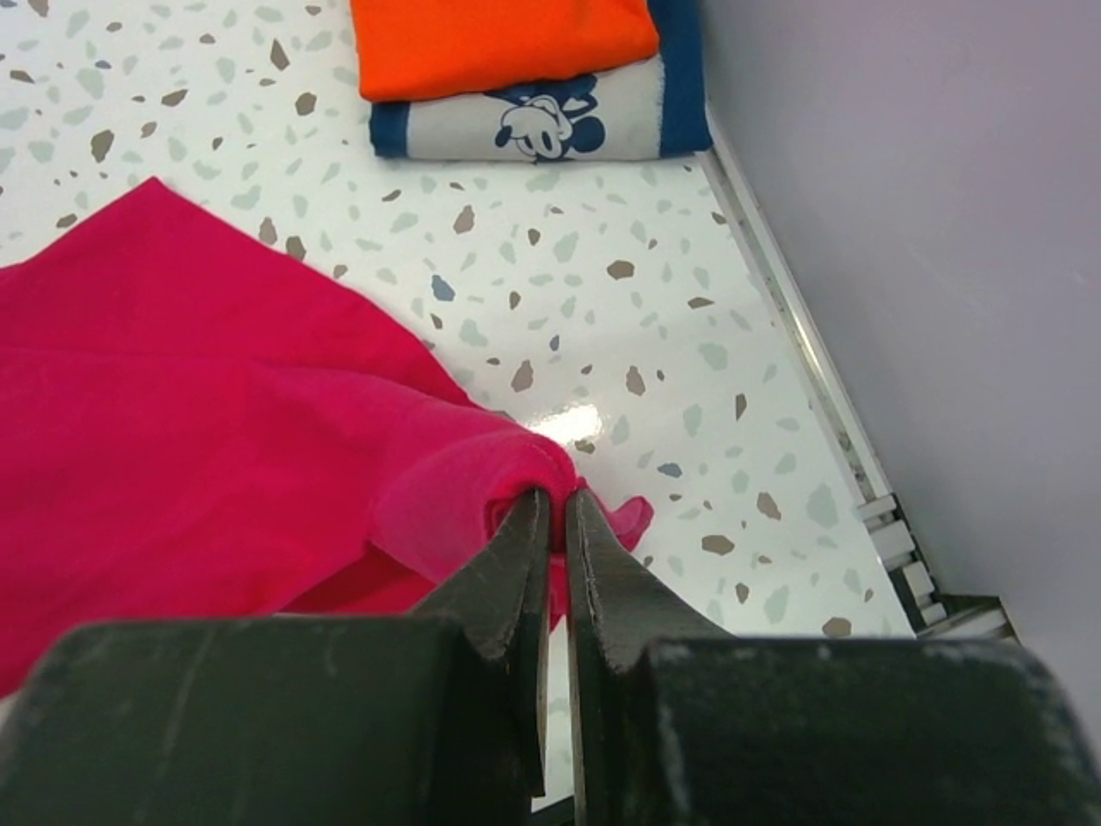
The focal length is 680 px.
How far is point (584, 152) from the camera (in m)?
0.467
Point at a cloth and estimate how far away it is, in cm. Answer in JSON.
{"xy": [640, 110], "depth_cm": 46.0}
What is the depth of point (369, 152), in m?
0.475
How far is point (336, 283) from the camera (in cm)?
44.6
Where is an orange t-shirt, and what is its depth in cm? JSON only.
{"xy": [425, 50], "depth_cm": 43.2}
